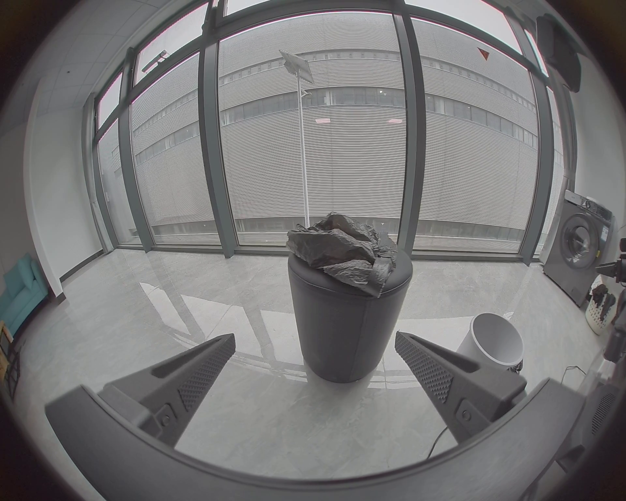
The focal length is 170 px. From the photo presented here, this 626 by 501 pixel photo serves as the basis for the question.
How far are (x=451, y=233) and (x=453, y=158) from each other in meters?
0.562

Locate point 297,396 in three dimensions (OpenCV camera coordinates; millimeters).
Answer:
(-51, 487, 461)

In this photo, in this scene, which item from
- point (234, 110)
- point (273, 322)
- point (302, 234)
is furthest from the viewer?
point (234, 110)

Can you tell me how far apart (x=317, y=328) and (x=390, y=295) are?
18.8cm

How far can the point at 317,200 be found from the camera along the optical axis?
1.167m

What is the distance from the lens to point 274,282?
1.024 m

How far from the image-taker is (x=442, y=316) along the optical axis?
2.264ft

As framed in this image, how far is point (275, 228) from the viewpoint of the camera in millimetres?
1315

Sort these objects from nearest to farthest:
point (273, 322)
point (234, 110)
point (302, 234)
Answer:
point (302, 234), point (273, 322), point (234, 110)

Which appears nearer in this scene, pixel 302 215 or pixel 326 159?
pixel 326 159

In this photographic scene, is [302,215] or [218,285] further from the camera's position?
[302,215]

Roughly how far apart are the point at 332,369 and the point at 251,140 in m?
1.382

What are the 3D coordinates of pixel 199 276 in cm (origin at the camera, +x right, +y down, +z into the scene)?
(-84.1, 18.4, 109.9)

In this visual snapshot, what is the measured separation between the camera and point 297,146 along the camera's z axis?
3.355 feet

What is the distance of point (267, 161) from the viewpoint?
109.1 cm

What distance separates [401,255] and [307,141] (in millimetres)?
982

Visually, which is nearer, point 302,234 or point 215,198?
point 302,234

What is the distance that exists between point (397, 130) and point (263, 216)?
3.722 ft

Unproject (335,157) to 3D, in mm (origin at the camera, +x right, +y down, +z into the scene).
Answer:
(151, -617, 1022)

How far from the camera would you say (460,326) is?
617mm

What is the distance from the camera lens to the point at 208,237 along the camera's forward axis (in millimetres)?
1467

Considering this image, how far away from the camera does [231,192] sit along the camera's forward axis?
123.0 centimetres

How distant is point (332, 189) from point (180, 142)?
1.398m
